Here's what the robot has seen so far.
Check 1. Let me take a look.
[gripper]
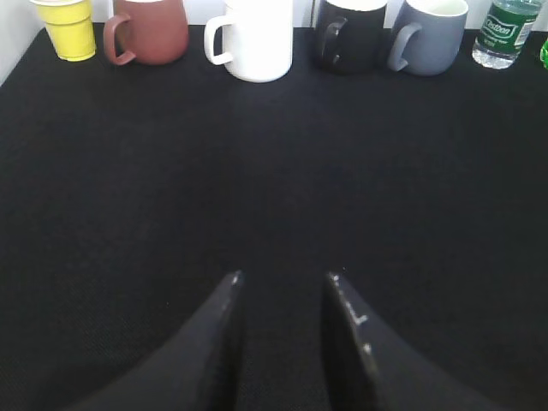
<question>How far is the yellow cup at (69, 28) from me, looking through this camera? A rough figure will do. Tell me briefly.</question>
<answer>It's 511 millimetres away.</answer>
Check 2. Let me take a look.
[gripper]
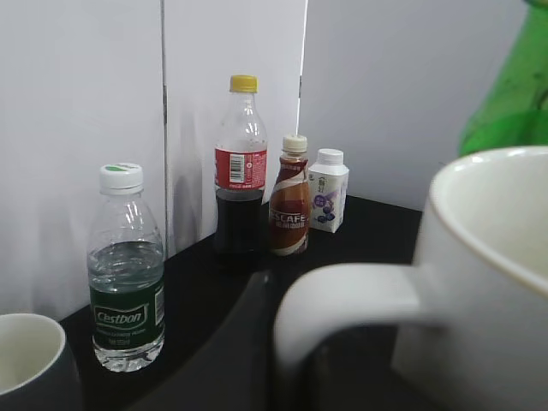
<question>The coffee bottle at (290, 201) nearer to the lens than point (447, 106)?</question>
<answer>yes</answer>
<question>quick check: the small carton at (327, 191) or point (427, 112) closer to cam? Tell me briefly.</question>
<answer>Looks like the small carton at (327, 191).</answer>
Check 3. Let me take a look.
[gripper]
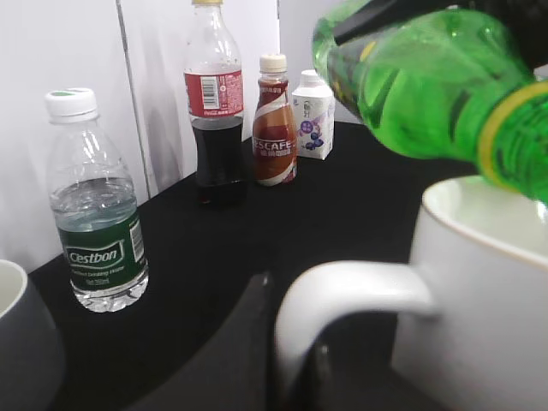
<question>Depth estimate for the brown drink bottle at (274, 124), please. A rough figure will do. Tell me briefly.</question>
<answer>525 millimetres, roughly.</answer>
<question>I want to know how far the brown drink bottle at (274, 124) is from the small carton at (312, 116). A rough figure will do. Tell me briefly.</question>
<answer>I'd say 115 millimetres.</answer>
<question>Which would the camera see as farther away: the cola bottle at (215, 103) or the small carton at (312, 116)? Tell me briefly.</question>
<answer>It would be the small carton.</answer>
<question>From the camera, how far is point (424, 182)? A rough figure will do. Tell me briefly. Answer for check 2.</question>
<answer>It's roughly 800 millimetres from the lens.</answer>
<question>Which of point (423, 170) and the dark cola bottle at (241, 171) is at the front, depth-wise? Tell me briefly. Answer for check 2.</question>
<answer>Closer: the dark cola bottle at (241, 171)</answer>
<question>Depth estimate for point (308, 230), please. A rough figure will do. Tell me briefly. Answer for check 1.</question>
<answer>I'd say 370 millimetres.</answer>
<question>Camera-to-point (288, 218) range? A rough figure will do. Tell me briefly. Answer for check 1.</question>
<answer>Looks like 378 millimetres.</answer>
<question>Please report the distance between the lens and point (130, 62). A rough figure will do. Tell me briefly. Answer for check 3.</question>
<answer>That's 467 millimetres.</answer>
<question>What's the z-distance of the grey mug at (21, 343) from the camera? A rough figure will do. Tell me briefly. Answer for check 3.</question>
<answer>Around 233 millimetres.</answer>
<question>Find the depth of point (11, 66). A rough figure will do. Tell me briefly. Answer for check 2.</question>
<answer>336 millimetres, roughly.</answer>
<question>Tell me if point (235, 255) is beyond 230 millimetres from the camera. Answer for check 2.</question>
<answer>yes</answer>
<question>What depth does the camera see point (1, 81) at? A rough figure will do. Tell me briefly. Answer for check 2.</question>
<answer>331 millimetres, roughly.</answer>
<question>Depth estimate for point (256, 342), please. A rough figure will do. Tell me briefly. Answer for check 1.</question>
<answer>Maybe 299 millimetres.</answer>
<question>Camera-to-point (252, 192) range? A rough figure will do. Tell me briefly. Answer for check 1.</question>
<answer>Approximately 398 millimetres.</answer>
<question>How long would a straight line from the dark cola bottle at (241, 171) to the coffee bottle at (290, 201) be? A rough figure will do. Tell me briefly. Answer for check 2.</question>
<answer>Roughly 104 millimetres.</answer>
